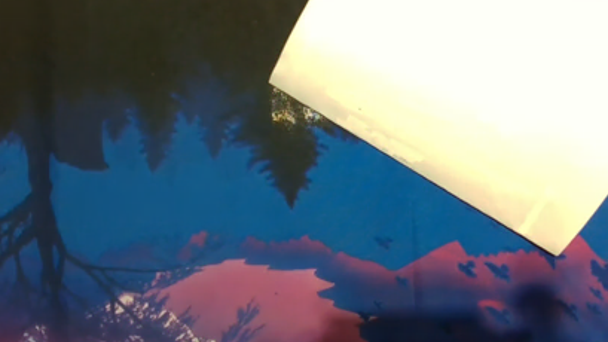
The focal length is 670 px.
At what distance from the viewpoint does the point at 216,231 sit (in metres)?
0.427

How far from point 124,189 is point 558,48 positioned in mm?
284

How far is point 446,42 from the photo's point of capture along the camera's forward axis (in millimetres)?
422

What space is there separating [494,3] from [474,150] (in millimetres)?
91

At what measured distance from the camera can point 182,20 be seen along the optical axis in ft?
1.413

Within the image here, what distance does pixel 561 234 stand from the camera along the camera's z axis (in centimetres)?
41.7

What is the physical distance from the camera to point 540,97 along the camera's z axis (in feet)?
1.366

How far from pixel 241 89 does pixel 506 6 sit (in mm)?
172

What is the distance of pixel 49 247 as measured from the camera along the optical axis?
430mm

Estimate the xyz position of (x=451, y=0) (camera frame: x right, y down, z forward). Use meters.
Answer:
(0.092, -0.106, 0.423)

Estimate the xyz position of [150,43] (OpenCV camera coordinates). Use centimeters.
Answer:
(-9.6, -8.0, 43.1)

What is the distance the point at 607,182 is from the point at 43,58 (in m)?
0.360

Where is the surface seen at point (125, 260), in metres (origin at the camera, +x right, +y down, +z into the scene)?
(-0.113, 0.057, 0.428)

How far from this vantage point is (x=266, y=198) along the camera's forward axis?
16.79 inches

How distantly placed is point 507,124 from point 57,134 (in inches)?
11.16

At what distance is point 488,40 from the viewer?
41.9cm

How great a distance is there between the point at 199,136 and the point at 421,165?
0.141 m

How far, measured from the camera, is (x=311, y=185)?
0.426m
